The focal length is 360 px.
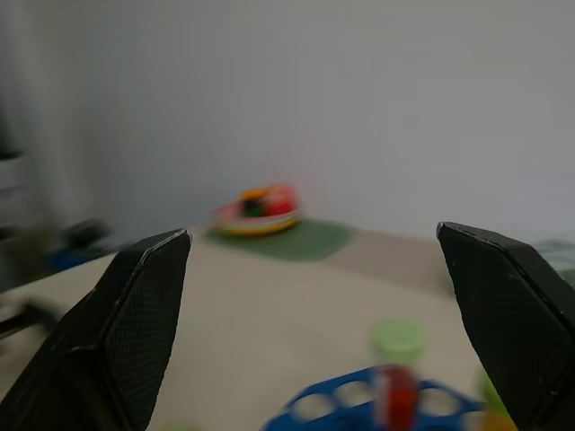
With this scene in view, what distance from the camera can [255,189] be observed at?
93.2cm

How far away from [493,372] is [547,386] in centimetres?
1.5

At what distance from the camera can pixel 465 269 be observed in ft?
0.283

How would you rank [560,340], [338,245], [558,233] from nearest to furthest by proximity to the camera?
[560,340] → [558,233] → [338,245]

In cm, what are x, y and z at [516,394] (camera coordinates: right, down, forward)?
(4.6, 3.5, 6.9)

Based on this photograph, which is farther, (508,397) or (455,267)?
(455,267)

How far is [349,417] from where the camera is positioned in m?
0.268

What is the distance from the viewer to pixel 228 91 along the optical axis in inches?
34.81

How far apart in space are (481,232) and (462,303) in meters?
0.019

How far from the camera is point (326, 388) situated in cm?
28.9

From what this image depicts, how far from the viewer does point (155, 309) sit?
2.93 inches

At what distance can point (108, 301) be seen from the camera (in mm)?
62

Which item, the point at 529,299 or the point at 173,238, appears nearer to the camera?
the point at 529,299

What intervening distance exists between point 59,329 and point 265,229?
0.693m

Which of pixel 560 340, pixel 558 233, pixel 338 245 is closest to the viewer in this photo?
pixel 560 340

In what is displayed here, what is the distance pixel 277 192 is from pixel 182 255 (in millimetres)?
719

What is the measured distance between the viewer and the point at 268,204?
798mm

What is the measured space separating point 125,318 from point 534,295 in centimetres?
7.3

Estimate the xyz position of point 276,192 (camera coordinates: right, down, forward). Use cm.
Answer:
(-1.4, -5.3, 80.6)

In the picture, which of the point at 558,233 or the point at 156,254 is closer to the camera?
the point at 156,254

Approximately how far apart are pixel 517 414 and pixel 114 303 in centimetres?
7.9

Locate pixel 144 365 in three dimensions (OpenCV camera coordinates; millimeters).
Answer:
(-27, 29, 69)

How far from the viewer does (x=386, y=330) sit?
0.795 feet
